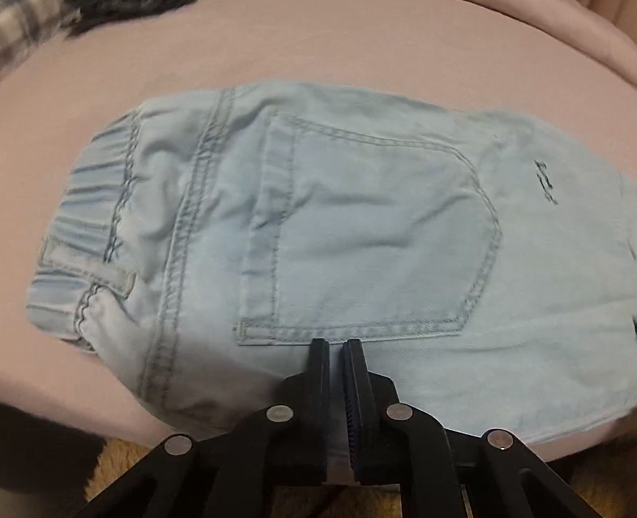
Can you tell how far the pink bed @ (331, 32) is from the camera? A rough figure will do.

Approximately 0.27 m.

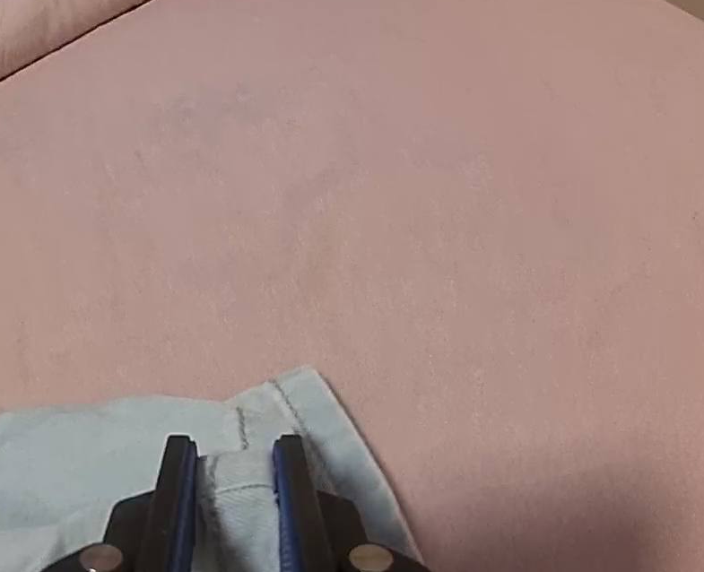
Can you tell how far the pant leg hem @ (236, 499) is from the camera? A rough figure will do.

Approximately 0.12 m.

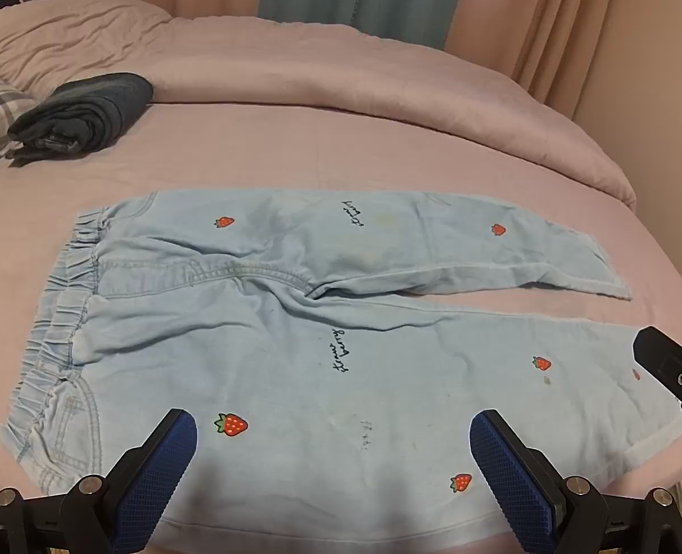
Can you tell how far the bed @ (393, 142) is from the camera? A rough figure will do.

Approximately 0.55 m.

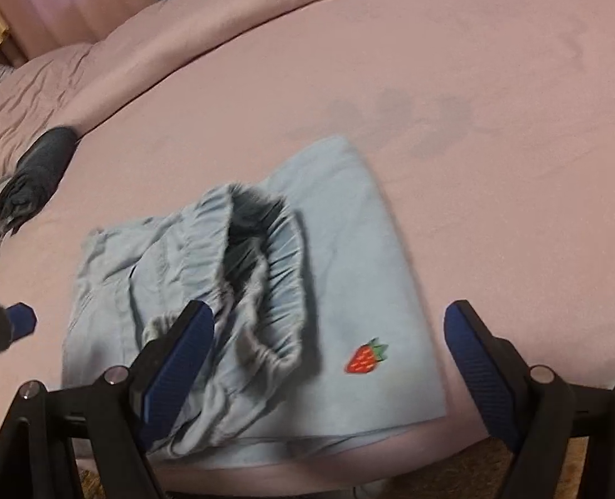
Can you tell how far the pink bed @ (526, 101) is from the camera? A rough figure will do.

Approximately 0.20 m.

